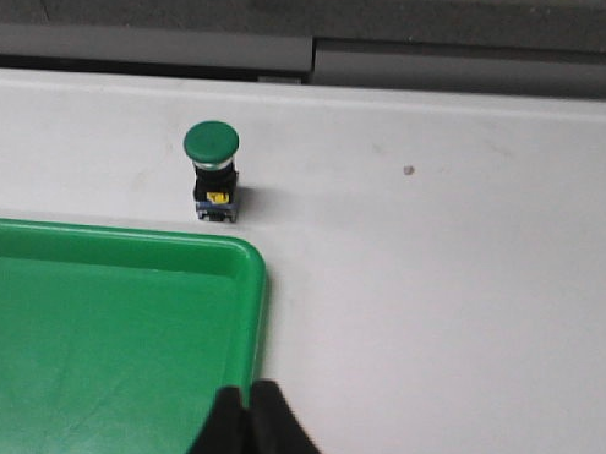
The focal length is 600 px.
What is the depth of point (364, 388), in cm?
39.1
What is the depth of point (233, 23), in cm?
48.9
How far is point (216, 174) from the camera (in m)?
0.418
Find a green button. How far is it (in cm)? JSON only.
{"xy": [212, 140], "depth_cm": 40.9}
